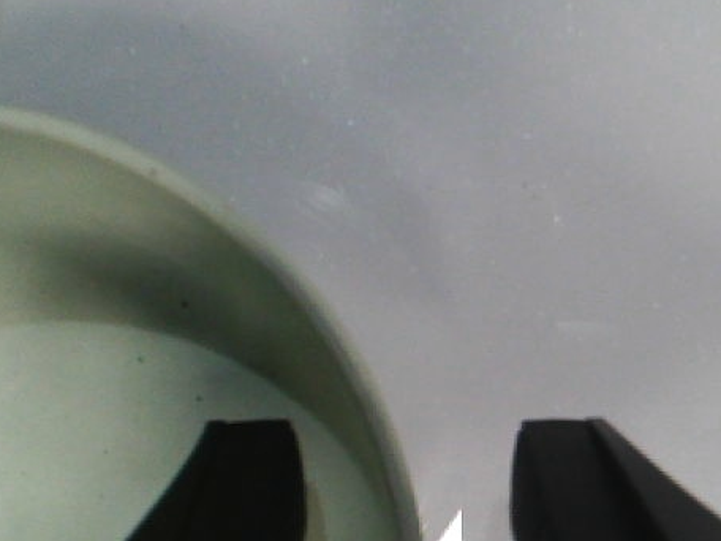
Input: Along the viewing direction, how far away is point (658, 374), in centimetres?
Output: 15.5 cm
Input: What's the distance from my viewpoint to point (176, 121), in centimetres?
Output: 16.4 cm
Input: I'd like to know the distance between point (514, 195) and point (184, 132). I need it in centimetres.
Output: 7.0 cm
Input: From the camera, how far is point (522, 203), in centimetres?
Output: 15.7 cm
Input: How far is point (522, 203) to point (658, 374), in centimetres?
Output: 4.4 cm
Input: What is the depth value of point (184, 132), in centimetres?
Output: 16.4 cm
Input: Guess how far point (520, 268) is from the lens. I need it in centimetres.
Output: 15.7 cm
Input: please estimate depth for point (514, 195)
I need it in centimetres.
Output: 15.7 cm
